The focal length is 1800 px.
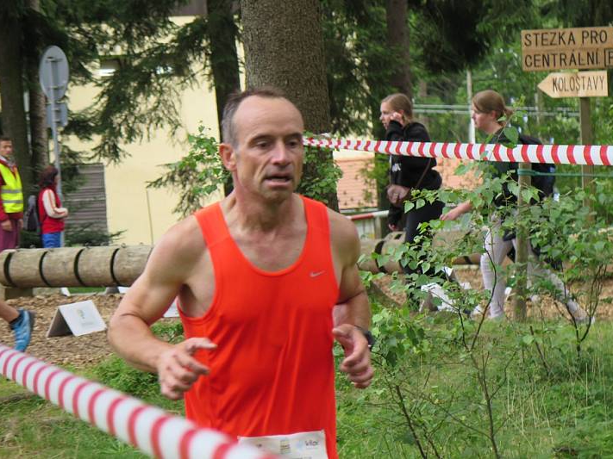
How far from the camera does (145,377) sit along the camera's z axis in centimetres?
1098

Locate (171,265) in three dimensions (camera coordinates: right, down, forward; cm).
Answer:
(-37, 10, 488)

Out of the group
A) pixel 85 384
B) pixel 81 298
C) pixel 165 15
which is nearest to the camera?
pixel 85 384

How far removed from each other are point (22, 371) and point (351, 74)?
799 inches

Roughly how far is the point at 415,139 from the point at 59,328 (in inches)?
133

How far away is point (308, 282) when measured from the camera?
4806 mm

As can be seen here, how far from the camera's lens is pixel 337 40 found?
25.5 meters

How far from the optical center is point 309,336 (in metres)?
4.83

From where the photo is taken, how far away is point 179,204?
27364 millimetres

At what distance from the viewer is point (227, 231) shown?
487 centimetres

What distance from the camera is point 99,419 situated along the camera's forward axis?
415cm

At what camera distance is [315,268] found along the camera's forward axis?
15.9 ft

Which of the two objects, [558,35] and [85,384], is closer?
[85,384]

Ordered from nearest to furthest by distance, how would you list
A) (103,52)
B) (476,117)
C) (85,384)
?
(85,384), (476,117), (103,52)

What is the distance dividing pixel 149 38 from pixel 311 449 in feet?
72.8

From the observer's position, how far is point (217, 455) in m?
3.10

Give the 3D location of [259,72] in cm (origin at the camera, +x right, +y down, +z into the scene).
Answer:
(-37, -124, 1423)

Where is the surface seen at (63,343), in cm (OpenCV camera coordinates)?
(-194, 91, 1433)

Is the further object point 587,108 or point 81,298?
point 81,298

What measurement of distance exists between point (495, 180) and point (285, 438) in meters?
3.29

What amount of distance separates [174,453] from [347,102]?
2301cm

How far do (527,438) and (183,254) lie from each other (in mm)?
3639

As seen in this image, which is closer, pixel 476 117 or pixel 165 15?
pixel 476 117
